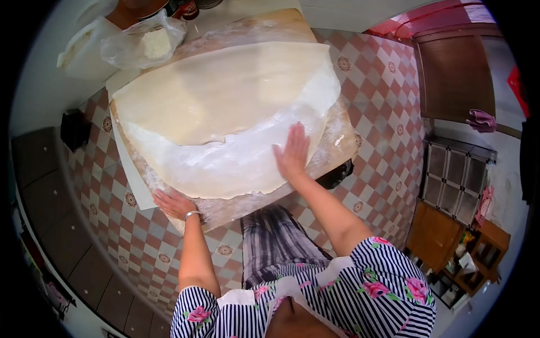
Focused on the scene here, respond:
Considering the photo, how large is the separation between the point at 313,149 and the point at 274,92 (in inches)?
8.68

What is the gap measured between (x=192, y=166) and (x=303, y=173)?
0.332 m

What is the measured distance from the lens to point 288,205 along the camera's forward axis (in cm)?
112.1

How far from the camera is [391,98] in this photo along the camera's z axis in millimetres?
1232

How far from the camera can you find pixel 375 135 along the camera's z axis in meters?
1.284

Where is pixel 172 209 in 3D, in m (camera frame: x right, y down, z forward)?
(-0.319, 0.163, 0.483)

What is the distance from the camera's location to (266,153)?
526 mm

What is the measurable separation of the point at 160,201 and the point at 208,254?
24.9cm

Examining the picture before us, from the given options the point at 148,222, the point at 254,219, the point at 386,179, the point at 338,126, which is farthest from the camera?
the point at 386,179

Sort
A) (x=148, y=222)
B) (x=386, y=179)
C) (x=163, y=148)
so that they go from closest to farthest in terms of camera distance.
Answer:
(x=163, y=148) < (x=148, y=222) < (x=386, y=179)

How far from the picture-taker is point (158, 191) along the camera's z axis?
1.587ft

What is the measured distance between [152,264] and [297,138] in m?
1.687

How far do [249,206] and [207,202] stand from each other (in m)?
0.144

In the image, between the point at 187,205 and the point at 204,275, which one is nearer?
the point at 204,275

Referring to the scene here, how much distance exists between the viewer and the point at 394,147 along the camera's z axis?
1371 millimetres

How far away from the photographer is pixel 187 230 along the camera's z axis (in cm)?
43.4

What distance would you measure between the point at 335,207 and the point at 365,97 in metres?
1.173

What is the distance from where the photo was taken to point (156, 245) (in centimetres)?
111.1

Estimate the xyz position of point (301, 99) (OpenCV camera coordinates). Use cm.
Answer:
(9.6, -18.8, 51.0)

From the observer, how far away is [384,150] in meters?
1.336

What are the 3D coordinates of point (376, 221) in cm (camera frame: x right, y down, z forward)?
(116.4, 67.9, 155.1)

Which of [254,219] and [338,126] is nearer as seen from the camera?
[338,126]

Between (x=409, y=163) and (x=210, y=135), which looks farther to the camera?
(x=409, y=163)
